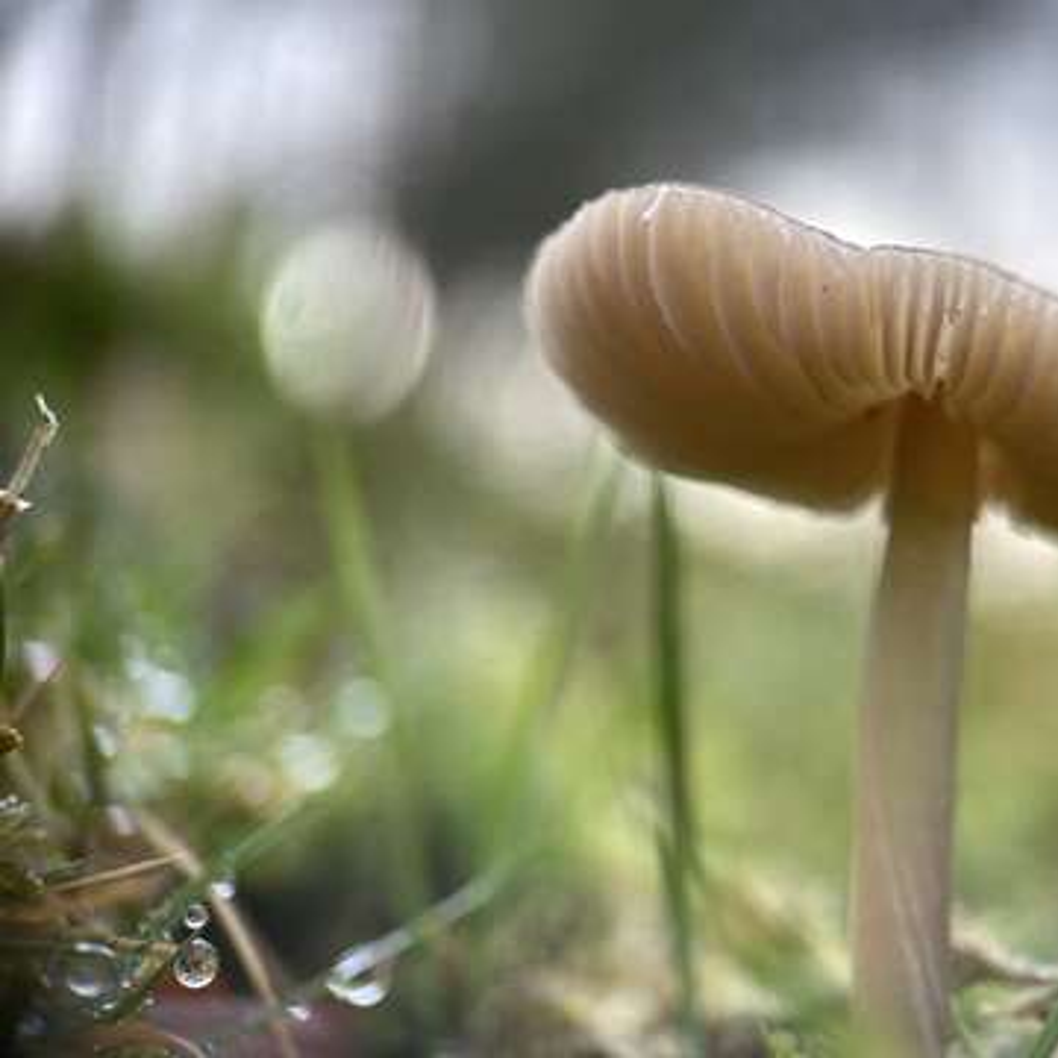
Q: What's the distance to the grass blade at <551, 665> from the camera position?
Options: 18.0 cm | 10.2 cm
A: 10.2 cm
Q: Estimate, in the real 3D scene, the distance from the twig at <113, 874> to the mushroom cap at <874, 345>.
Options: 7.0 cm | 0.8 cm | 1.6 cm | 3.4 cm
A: 3.4 cm
